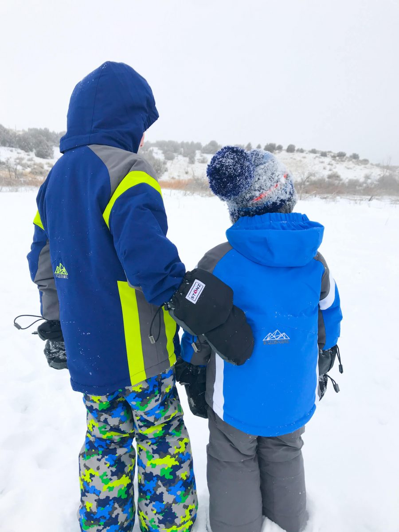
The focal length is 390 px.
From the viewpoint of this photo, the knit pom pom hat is 84.4 centimeters away.
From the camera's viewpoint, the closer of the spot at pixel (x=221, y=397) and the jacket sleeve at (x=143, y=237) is the jacket sleeve at (x=143, y=237).
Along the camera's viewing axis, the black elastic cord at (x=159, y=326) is 85.7 centimeters out.
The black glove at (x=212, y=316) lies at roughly 75.1 centimeters from the camera.
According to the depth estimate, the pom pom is 82.3 centimeters from the camera.
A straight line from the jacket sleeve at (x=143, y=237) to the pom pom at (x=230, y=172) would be 24.4 centimeters long.
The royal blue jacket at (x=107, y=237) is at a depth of 79.5 centimeters.
